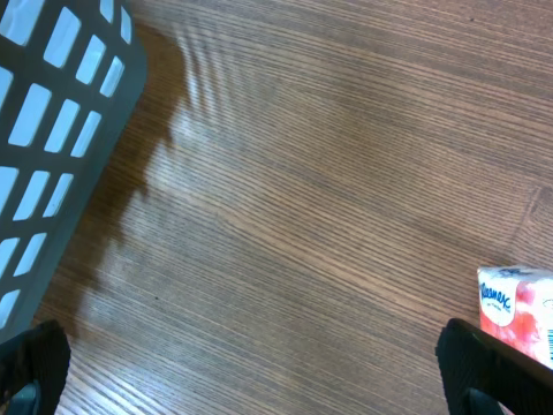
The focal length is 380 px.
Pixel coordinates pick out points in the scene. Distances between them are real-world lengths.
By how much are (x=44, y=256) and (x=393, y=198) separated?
213 millimetres

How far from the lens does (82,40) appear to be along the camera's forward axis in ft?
0.528

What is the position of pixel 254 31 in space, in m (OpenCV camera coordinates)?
(-0.015, -0.114, 0.242)

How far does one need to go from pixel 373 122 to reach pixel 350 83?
0.028 m

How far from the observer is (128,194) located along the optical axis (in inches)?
9.74

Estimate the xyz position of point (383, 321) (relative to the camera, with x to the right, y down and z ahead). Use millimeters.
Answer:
(64, 68, 227)

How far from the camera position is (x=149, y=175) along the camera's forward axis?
0.246 meters

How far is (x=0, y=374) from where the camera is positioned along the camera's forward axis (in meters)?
0.068

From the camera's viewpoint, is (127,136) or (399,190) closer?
(399,190)

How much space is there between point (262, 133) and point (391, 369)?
6.46 inches

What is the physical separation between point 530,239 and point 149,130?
0.795 feet

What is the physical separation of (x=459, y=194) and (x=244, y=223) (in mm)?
129

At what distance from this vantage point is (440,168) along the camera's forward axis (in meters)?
0.226

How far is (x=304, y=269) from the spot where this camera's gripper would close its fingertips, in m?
0.140

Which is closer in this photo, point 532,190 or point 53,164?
point 53,164

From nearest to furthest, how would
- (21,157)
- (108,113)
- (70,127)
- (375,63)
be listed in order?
(21,157), (70,127), (108,113), (375,63)

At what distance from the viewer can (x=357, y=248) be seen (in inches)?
9.06

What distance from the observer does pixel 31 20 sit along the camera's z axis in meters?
0.130

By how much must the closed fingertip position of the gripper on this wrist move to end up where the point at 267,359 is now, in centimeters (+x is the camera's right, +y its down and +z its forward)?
(0.1, 6.1, 13.9)

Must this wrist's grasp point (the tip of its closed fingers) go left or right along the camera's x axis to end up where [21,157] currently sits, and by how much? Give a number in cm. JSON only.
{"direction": "left", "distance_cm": 10.4}

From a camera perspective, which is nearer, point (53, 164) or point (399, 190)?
point (53, 164)

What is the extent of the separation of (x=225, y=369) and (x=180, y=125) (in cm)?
16.1

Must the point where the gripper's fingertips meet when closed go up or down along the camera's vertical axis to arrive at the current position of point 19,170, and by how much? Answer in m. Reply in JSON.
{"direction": "up", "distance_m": 0.050}

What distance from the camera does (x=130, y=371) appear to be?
0.243m

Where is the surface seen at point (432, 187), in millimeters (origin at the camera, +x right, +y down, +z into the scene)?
(92, -12, 227)

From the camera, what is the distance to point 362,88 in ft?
0.764

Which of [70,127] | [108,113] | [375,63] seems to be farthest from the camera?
[375,63]
